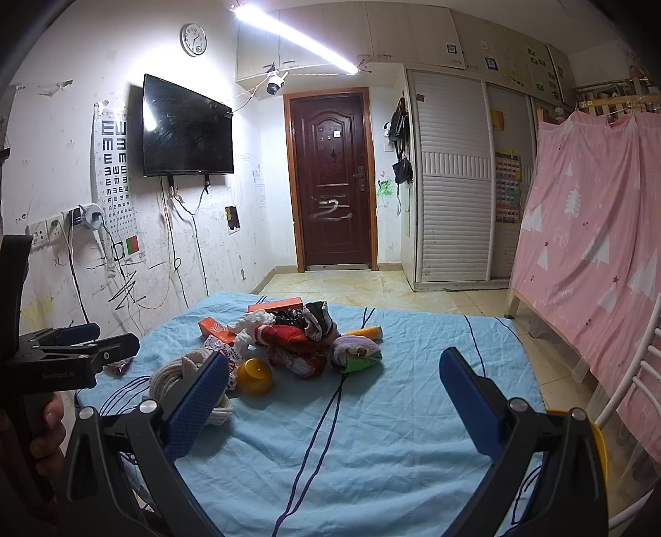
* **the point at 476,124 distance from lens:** 64 in
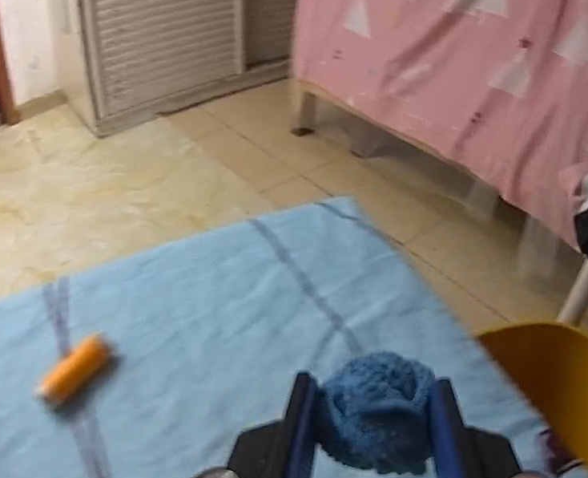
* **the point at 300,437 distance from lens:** 4 in
